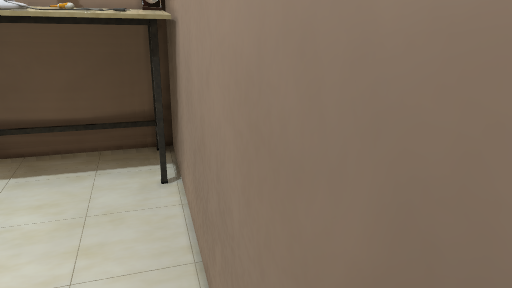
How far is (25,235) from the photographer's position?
135.3 cm

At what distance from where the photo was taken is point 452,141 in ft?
0.588

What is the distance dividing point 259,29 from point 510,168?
356mm

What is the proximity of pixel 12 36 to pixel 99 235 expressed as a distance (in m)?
1.162

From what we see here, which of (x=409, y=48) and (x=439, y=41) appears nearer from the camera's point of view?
(x=439, y=41)

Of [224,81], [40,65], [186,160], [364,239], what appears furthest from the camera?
[40,65]

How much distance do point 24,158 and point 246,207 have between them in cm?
190.5

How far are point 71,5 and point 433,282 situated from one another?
1.730m

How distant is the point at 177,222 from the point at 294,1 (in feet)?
4.165

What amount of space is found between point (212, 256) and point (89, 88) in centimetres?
140.6

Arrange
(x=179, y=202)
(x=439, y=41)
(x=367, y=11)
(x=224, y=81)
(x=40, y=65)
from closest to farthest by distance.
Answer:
(x=439, y=41)
(x=367, y=11)
(x=224, y=81)
(x=179, y=202)
(x=40, y=65)

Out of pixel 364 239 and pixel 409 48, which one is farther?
pixel 364 239

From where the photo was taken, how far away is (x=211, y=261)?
103.5 centimetres

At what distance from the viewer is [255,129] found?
0.505m

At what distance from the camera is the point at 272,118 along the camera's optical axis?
17.06 inches

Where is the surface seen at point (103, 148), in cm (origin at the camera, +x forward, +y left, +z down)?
(211.3, 91.8, 2.7)

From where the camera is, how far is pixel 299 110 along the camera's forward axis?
13.98 inches

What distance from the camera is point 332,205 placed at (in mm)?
305

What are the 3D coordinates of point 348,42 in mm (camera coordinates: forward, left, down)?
(262, -69, -76)

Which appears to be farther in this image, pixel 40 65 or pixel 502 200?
pixel 40 65

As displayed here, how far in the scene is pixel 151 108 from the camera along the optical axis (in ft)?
6.927

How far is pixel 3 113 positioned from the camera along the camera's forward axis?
1884 millimetres

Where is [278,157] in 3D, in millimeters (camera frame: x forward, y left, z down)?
(424, -27, 16)
